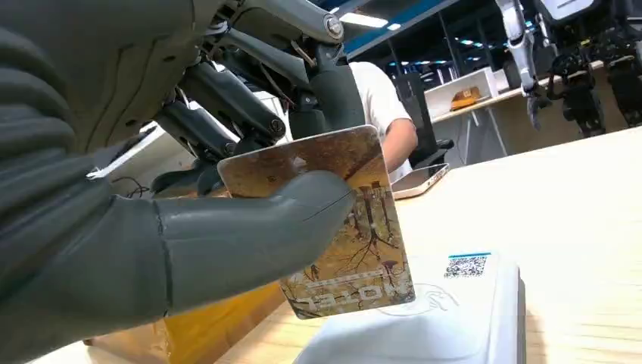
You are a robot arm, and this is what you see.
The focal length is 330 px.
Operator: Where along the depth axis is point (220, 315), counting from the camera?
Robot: About 23.6 cm.
